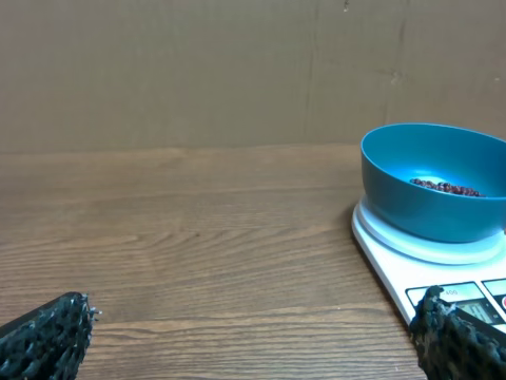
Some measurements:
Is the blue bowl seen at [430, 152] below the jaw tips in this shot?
No.

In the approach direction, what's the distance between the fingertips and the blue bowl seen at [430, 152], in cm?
32.2 cm along the approach axis.

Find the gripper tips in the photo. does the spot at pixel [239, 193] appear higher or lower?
In the photo, the spot at pixel [239, 193] appears higher than the gripper tips.

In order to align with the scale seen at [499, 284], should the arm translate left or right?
For the scale seen at [499, 284], it's right.

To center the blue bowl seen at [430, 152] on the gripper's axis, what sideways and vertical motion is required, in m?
To line the gripper up with the blue bowl seen at [430, 152] in its own frame, it should move 0.210 m right and 0.068 m down.

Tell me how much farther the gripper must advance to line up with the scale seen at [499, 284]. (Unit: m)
Close to 0.160 m.

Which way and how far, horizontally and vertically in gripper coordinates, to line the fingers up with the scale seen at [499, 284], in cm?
Aligning the claw with the scale seen at [499, 284] in the gripper frame takes 21.1 cm right and 13.1 cm down.

